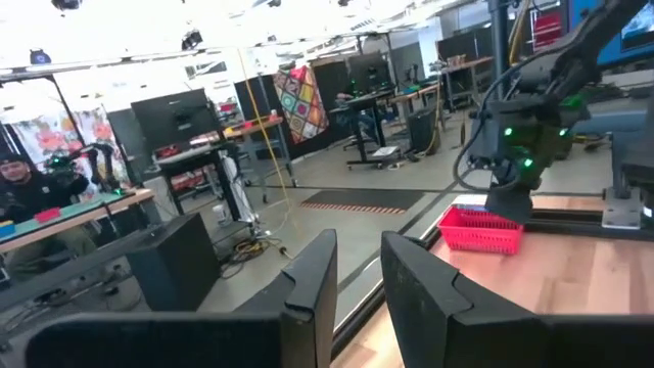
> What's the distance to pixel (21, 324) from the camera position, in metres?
2.508 m
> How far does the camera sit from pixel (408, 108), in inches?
193.1 in
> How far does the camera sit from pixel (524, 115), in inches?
17.0 in
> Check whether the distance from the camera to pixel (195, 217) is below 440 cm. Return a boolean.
True
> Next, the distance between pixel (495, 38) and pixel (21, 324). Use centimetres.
356.8 cm
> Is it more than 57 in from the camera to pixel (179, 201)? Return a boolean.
True
